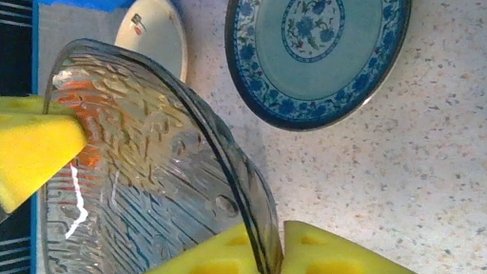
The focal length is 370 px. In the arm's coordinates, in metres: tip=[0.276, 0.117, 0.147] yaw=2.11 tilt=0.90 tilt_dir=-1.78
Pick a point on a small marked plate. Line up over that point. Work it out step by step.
Small marked plate: at (155, 33)
Going straight down, the gripper lands at: (454, 189)
Error right in the image ≈ -0.292 m
Error up in the image ≈ 0.143 m
Image right, in the arm's axes = (cos(yaw), sin(yaw)) = (cos(2.11), sin(2.11)) = (-0.513, 0.858)
Image up, in the arm's axes = (-sin(yaw), cos(yaw)) = (-0.858, -0.513)
Move = error right × image right + error up × image up = -0.292 × (-0.513, 0.858) + 0.143 × (-0.858, -0.513) = (0.027, -0.324) m
Target = tip + move = (0.276, 0.117) + (0.027, -0.324) = (0.303, -0.207) m
Distance to move = √(0.027² + (-0.324)²) = 0.325 m
Already lined up (within 0.02 m)? 0.325 ≥ 0.02, so no
